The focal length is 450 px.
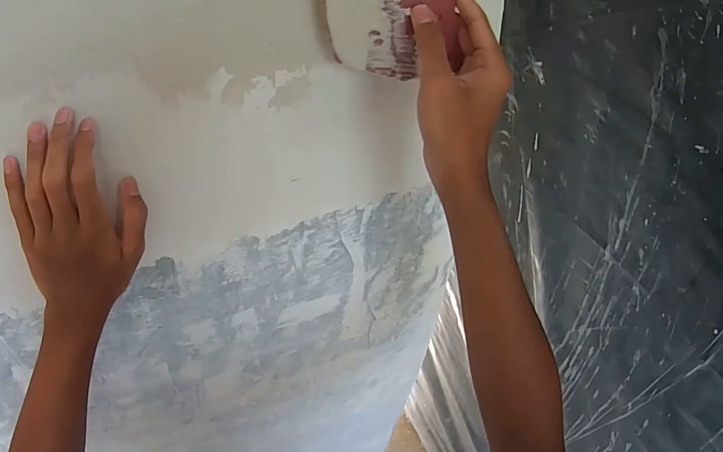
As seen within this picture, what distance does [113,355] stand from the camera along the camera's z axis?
388 mm

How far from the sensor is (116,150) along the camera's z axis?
0.288 m

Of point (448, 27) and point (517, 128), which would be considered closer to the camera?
point (448, 27)

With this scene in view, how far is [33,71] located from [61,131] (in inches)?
1.91

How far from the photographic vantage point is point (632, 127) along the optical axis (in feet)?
1.275

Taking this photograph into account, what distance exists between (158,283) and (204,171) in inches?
4.69

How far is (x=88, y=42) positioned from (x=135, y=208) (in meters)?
0.130

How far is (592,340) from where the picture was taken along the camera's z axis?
1.831 ft

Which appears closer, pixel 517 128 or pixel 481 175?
pixel 481 175

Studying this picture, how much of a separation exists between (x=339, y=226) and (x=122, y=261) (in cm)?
21.6

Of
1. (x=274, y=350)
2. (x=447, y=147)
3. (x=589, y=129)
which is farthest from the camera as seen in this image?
(x=274, y=350)

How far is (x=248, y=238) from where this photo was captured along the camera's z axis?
398 mm

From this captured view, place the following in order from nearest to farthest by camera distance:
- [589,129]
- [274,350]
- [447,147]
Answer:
1. [447,147]
2. [589,129]
3. [274,350]

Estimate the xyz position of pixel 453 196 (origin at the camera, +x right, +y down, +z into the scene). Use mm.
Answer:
(68, -21, 321)

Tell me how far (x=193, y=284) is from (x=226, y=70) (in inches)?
8.00

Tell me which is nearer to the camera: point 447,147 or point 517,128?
point 447,147

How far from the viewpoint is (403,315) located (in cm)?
60.7

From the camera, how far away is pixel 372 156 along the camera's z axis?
424 millimetres

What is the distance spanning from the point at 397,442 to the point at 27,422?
1613 millimetres

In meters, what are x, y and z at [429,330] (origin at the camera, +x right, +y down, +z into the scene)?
(0.109, 0.157, 0.667)

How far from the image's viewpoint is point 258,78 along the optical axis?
0.322 m

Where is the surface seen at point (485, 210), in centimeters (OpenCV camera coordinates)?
(9.1, -1.1, 31.7)

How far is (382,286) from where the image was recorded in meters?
0.541
